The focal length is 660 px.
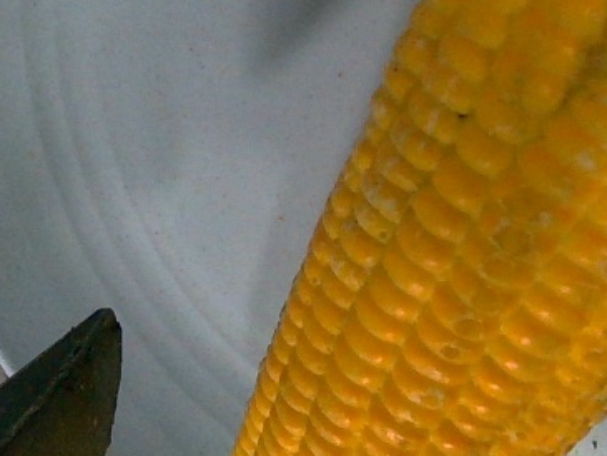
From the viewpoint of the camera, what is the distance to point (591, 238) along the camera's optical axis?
0.213 ft

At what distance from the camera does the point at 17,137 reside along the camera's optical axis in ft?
0.473

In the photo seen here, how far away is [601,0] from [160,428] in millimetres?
125

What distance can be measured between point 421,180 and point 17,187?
0.103m

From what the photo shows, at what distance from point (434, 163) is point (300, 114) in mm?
56

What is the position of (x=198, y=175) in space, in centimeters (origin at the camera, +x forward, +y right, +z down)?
(13.9, -2.2, -1.1)

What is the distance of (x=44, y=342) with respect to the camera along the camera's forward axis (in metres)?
0.148

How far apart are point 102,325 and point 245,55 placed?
5.8 centimetres

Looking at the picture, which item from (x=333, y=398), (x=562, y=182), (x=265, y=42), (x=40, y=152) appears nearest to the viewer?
(x=562, y=182)

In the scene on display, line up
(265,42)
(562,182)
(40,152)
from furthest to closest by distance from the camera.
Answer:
1. (40,152)
2. (265,42)
3. (562,182)

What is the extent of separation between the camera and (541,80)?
0.064 meters

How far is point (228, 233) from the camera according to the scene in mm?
141

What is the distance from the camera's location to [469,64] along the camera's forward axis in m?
0.069

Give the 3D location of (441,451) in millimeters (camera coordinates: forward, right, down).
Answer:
(82, 17, 27)

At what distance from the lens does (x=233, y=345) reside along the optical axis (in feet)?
0.486

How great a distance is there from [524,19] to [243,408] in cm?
10.9

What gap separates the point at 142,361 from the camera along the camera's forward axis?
0.151 m

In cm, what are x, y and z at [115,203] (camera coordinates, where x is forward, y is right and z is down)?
(14.8, -4.1, -0.6)

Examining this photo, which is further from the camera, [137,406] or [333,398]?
[137,406]

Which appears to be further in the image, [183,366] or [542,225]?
[183,366]

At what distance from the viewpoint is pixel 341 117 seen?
12.2 centimetres
